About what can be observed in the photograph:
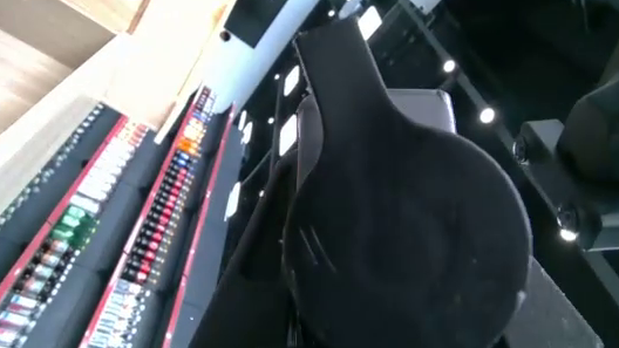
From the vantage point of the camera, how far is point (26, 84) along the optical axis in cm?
82.6

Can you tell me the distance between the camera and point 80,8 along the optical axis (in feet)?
2.86

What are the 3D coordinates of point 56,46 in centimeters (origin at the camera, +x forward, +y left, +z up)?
(90.6, 57.7, 29.2)

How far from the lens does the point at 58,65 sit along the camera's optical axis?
0.92 metres

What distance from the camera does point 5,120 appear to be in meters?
0.74

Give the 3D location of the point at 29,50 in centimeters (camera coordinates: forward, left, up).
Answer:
(89.6, 63.0, 27.8)

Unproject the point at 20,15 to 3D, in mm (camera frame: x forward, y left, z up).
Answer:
(865, 626, 344)

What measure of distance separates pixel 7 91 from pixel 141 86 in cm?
28.1

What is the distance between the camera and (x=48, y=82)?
0.87m

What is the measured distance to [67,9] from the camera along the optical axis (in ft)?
2.84

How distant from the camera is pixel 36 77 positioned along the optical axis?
856 millimetres

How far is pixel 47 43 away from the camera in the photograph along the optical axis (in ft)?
2.96

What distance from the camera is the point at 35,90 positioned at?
832mm
